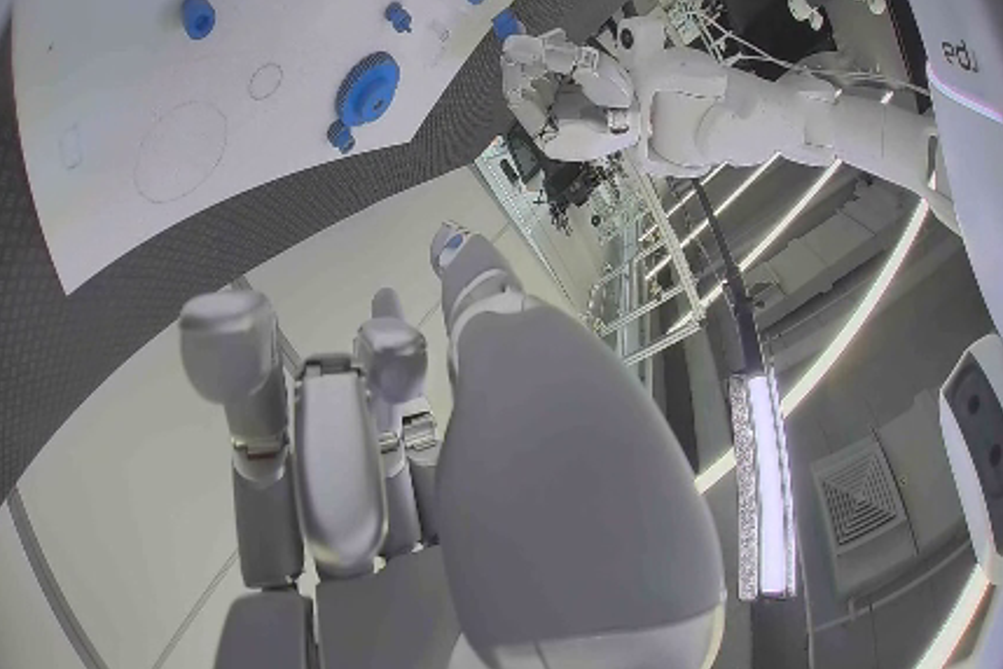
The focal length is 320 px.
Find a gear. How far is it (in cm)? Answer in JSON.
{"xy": [365, 87], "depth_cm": 21.5}
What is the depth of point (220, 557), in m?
0.79
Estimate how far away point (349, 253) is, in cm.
106.5
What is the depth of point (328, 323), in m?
0.99
